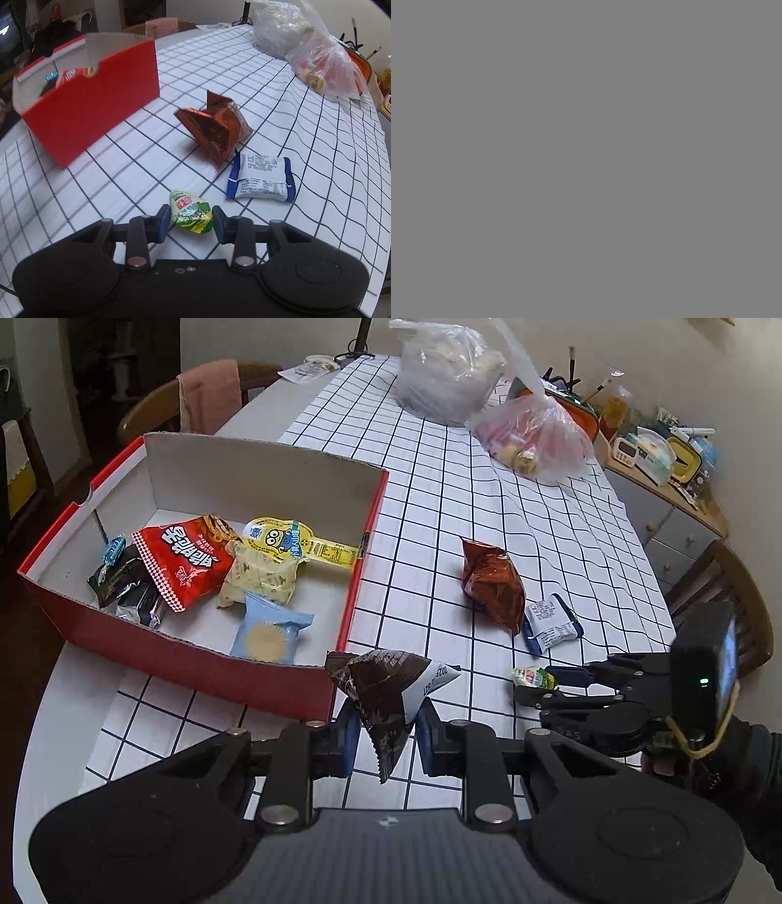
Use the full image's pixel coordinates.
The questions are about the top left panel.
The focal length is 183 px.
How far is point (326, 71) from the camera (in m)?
0.30
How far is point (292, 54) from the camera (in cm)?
39.6
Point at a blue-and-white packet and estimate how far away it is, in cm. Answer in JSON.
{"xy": [262, 180], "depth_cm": 18.9}
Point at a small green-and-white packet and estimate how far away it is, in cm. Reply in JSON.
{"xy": [193, 213], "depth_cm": 13.5}
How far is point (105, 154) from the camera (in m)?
0.23
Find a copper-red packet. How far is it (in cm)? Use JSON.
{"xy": [215, 127], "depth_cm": 18.8}
